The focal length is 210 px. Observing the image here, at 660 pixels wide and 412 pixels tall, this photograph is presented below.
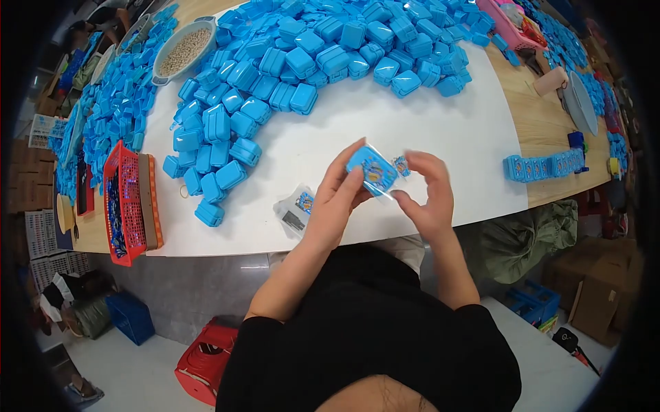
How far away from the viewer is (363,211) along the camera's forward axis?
0.40 meters

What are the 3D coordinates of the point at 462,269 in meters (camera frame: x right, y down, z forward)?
(0.217, 0.105, 0.282)

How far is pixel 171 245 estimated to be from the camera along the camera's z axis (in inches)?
17.46

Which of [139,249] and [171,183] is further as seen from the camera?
[171,183]

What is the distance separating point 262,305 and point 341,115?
0.39 meters

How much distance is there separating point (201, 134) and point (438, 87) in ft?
1.74

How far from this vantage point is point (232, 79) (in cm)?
34.1

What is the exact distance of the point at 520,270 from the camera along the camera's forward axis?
0.60 m

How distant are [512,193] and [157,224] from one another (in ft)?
3.02

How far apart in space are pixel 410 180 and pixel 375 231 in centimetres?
12.3

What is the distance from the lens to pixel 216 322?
3.742ft

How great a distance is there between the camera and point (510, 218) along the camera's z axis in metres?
0.60

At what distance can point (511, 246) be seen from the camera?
0.60 meters

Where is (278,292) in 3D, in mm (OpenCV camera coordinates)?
(-79, 135, 299)

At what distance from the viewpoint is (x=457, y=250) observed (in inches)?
10.95

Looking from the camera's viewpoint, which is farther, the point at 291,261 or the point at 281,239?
the point at 281,239

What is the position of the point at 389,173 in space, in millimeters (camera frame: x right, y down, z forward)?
(72, -38, 245)

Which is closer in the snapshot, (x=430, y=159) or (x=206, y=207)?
(x=430, y=159)

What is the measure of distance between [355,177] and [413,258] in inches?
15.18

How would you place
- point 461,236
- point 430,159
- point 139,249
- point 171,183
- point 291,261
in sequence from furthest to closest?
1. point 461,236
2. point 171,183
3. point 139,249
4. point 291,261
5. point 430,159

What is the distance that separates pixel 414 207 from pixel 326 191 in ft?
0.38

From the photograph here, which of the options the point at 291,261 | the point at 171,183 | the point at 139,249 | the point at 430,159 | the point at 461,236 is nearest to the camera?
the point at 430,159

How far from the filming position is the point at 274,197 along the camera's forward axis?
0.42 m
